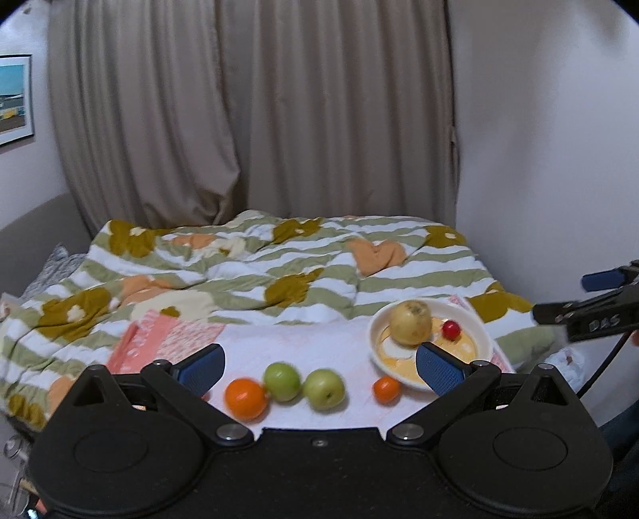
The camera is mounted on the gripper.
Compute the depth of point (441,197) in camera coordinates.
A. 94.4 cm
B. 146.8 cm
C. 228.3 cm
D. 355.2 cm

B

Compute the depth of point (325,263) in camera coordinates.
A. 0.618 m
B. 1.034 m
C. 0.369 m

B

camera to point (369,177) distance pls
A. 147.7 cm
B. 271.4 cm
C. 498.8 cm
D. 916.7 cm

A

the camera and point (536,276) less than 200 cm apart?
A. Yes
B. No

A

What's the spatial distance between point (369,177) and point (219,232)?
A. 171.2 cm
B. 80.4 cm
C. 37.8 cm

B

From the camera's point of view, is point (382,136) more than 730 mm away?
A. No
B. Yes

B

